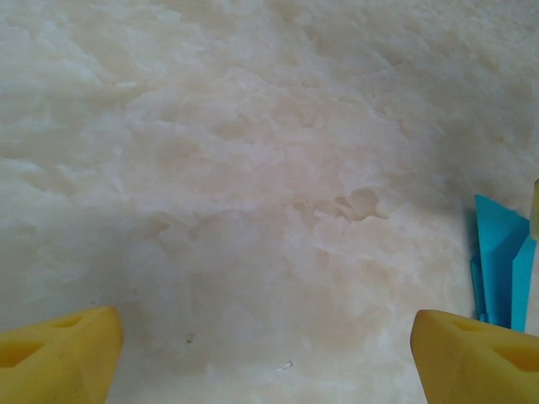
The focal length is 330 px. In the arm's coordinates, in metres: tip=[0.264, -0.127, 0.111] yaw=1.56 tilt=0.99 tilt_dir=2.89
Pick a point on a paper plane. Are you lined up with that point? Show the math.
Paper plane: pixel (502, 261)
Going straight down, the gripper lands at: (201, 350)
Offset right in the picture: about 0.227 m
Offset up in the picture: about 0.070 m
Picture right, in the arm's axes = (cos(yaw), sin(yaw)) = (cos(1.56), sin(1.56)) = (0.011, 1.000)
Picture up, in the arm's axes = (-sin(yaw), cos(yaw)) = (-1.000, 0.011)
Move = offset right * picture right + offset up * picture up = 0.227 * (0.011, 1.000) + 0.070 * (-1.000, 0.011) = (-0.068, 0.228) m
Target = tip + move = (0.264, -0.127) + (-0.068, 0.228) = (0.196, 0.101) m
Distance to move = sqrt((-0.068)^2 + 0.228^2) = 0.238 m
Lined up (within 0.02 m)? 0.238 >= 0.02, so no
